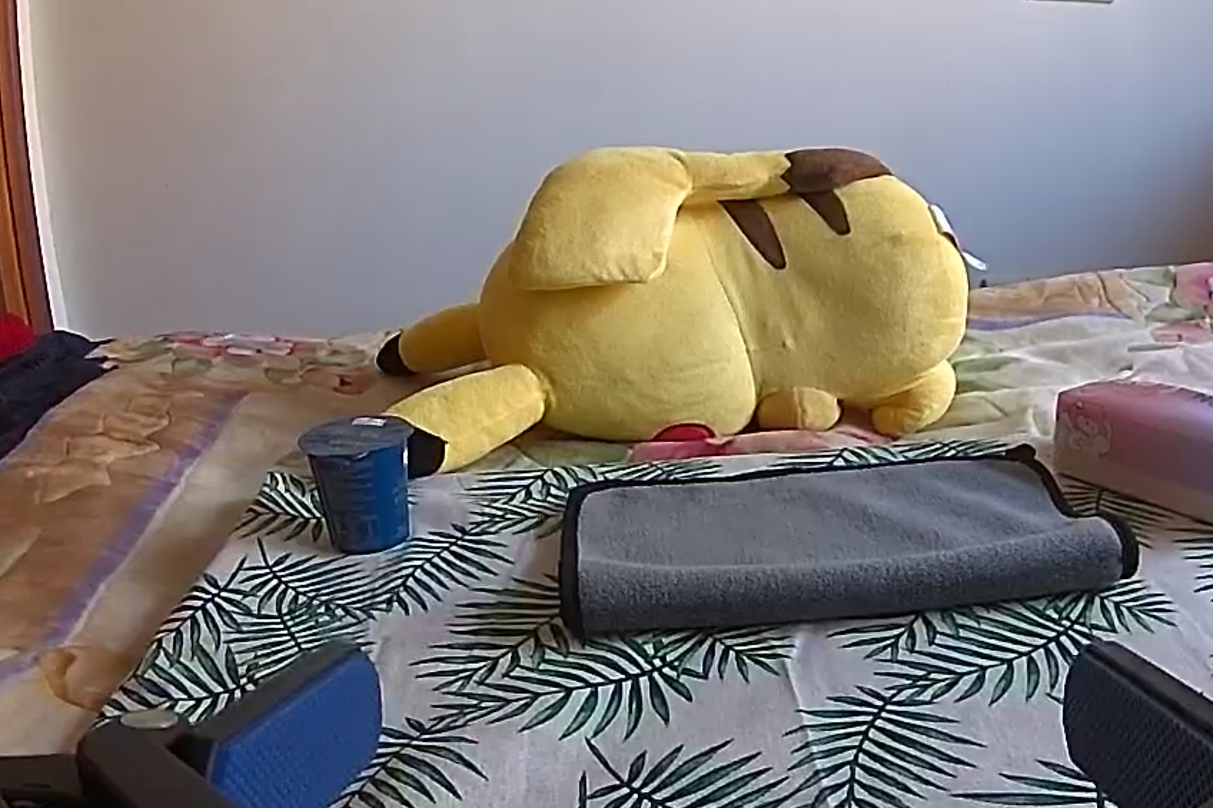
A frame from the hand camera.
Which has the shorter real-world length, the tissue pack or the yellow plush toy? the tissue pack
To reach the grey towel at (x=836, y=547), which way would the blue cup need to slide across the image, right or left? right
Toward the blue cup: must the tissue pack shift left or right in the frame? left
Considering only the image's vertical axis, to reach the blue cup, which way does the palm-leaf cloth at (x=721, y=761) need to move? up
